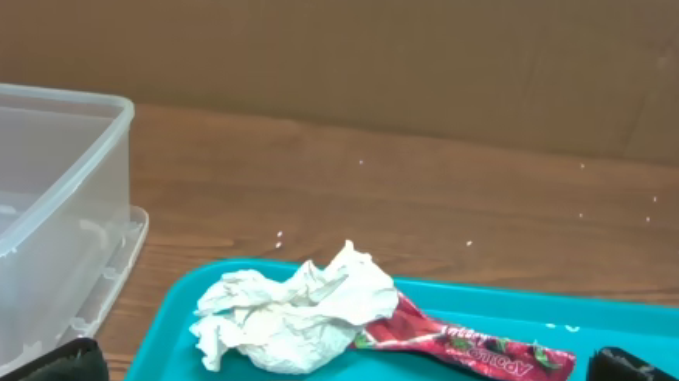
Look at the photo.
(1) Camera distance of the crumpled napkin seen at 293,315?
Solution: 277 millimeters.
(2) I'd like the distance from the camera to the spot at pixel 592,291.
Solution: 392 millimeters.
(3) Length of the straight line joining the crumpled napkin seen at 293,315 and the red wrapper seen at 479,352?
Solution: 109 millimeters.
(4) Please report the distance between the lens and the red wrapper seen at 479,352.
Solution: 288 millimeters.
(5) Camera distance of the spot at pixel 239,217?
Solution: 428 millimeters.
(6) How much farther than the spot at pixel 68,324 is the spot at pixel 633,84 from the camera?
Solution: 276 millimeters.
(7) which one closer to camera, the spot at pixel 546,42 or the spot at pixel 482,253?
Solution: The spot at pixel 482,253.
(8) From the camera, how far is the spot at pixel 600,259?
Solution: 431 millimeters.
